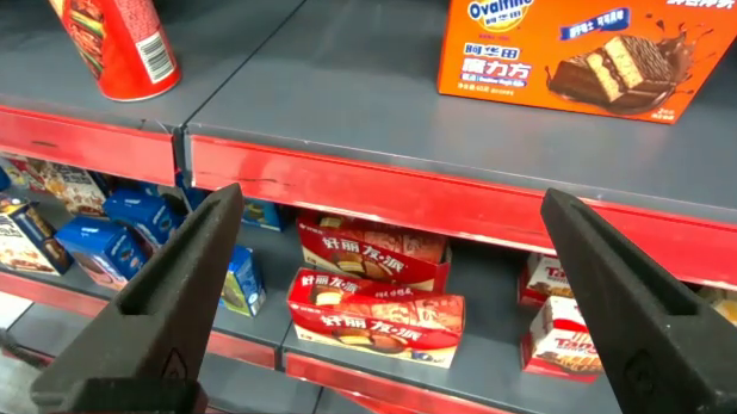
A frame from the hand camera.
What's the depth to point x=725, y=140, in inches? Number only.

10.8

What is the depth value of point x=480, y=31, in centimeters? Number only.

28.0

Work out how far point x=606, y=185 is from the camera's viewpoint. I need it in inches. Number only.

9.6

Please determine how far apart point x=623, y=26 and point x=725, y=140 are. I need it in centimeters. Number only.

11.3

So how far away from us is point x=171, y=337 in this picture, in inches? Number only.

3.1

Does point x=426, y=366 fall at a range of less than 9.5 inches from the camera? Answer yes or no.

no

